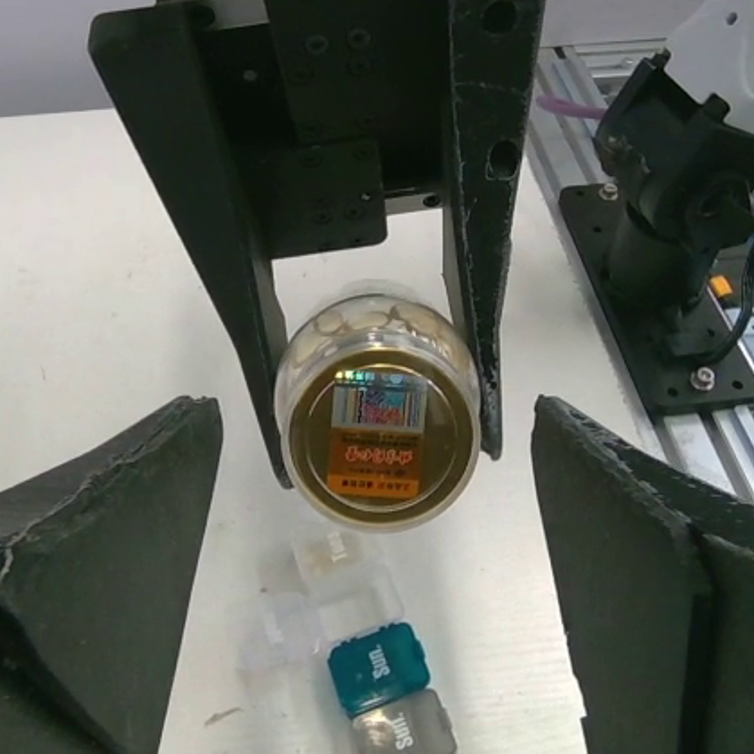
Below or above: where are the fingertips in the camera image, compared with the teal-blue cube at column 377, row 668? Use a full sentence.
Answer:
The fingertips appear above the teal-blue cube at column 377, row 668 in the camera image.
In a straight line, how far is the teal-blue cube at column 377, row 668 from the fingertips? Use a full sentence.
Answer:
The Euclidean distance from the gripper fingertips to the teal-blue cube at column 377, row 668 is 19.6 cm.
